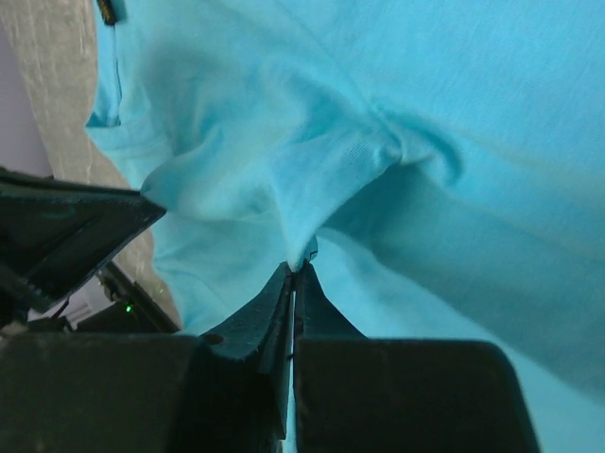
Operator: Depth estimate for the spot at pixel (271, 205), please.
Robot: 169 millimeters
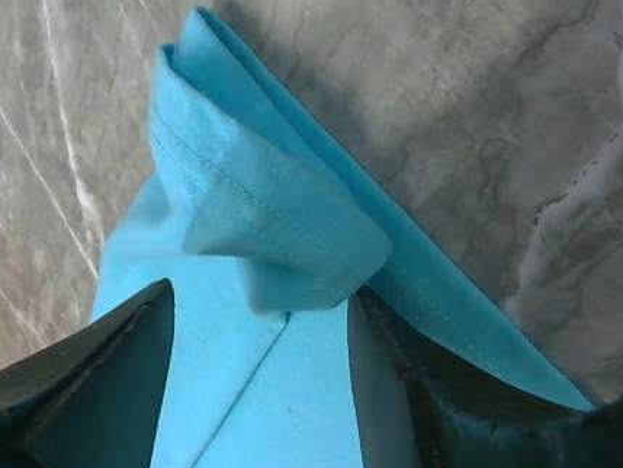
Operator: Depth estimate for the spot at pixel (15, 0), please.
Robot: 210 millimeters
